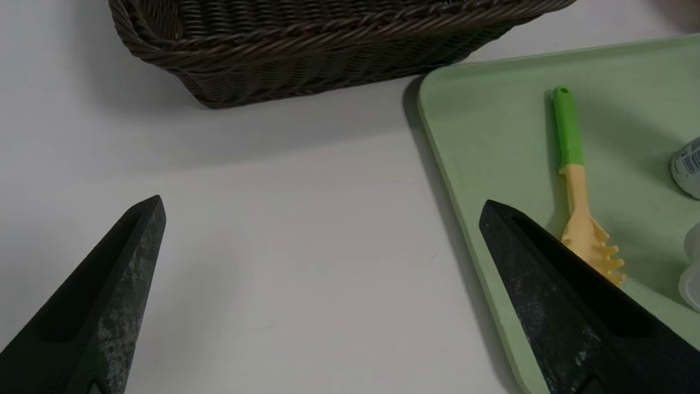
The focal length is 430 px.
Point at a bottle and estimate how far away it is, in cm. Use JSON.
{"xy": [695, 282], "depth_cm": 27.6}
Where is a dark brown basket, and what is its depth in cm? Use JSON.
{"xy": [255, 43], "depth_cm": 23.6}
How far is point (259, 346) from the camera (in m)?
0.27
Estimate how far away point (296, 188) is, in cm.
31.5
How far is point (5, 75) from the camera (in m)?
0.34
